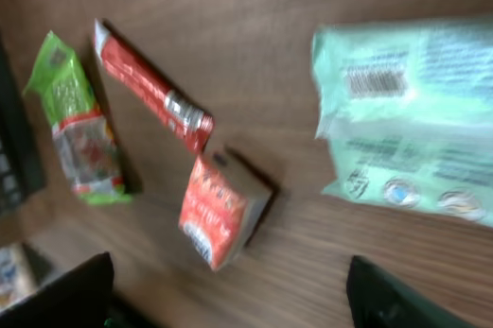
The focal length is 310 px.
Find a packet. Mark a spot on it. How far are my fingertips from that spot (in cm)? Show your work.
Where the fingertips would meet: pixel (229, 269), depth ≈ 9.5 cm
Packet: pixel (82, 134), depth ≈ 31.2 cm
Forward = object depth − fingertip depth = 31.2 − 9.5 = 21.7 cm
Right of the fingertips ≈ -15.0 cm
Down from the fingertips ≈ -5.7 cm
Straight-line distance = √(forward² + right² + down²) = √(21.7² + (-15.0)² + (-5.7)²) = 27.0 cm
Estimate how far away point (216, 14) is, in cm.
19.0
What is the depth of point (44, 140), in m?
0.48
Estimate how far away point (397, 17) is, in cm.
12.9
